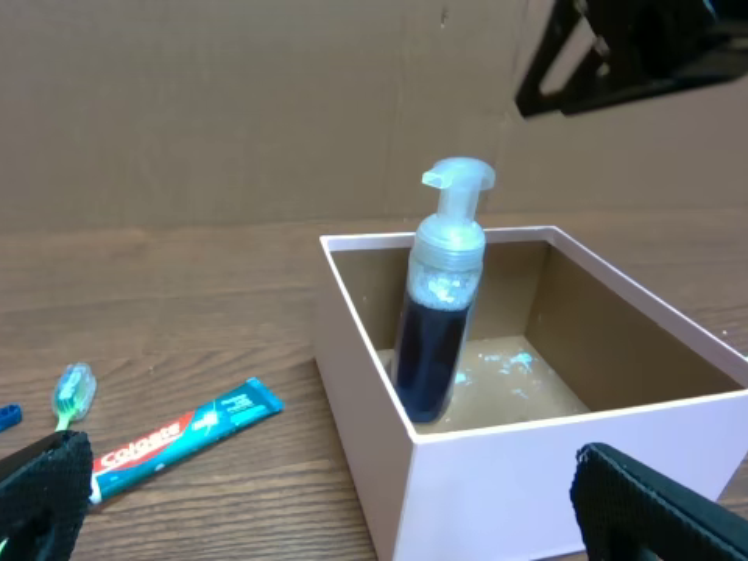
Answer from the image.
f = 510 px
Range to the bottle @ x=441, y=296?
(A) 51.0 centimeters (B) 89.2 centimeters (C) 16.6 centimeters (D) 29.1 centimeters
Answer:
D
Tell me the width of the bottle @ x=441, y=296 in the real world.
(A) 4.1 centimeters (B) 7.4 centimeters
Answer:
A
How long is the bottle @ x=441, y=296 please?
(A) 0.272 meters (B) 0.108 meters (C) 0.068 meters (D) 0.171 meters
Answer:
D
